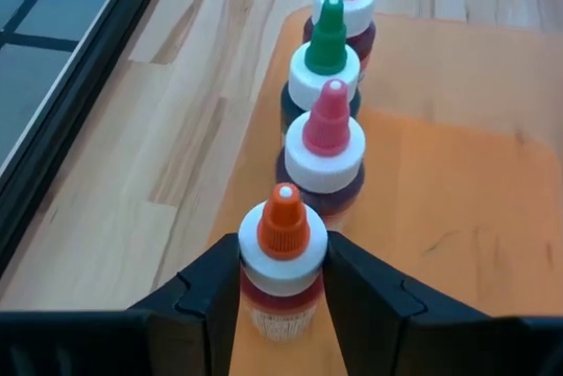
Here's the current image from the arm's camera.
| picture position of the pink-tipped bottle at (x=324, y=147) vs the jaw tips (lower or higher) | Higher. |
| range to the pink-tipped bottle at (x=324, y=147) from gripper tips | 38 mm. |
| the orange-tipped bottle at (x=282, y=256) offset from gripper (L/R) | 2 mm to the left. |
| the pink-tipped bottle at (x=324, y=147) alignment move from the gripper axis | 14 mm to the right, 30 mm up. |
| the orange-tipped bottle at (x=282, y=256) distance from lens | 92 mm. |
